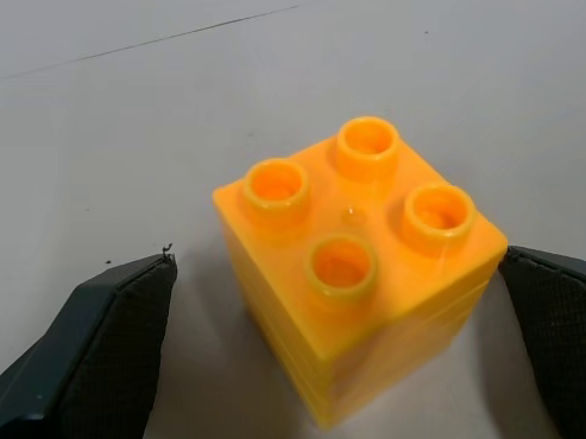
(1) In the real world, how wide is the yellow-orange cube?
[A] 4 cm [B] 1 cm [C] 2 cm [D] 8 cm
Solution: [A] 4 cm
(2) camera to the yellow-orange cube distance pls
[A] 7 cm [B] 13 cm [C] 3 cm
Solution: [A] 7 cm
